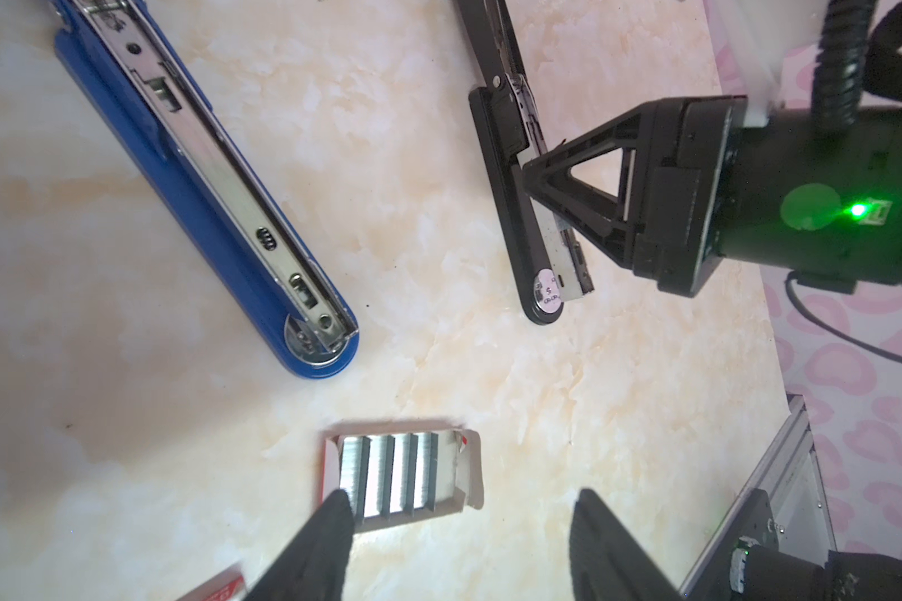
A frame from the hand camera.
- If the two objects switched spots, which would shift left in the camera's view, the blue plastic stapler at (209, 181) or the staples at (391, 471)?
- The staples.
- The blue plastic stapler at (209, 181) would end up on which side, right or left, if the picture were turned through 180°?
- Right.
